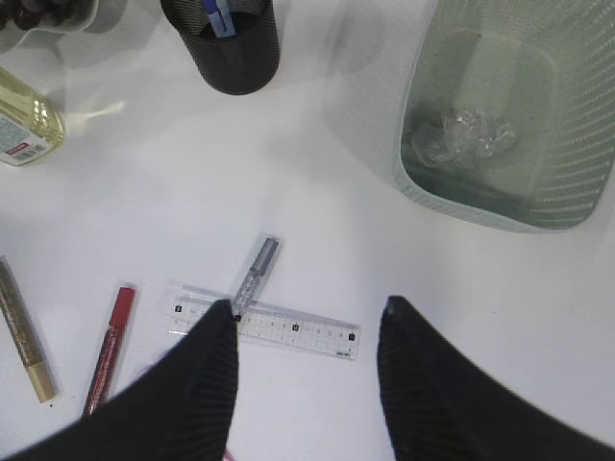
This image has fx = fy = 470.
Q1. teleop check: sideways distance from claw to the crumpled plastic sheet near 460,133?
A1. Right by 13.9 cm

Q2. How far does the hand need to go straight ahead to be even with the crumpled plastic sheet near 460,133?
A2. 29.4 cm

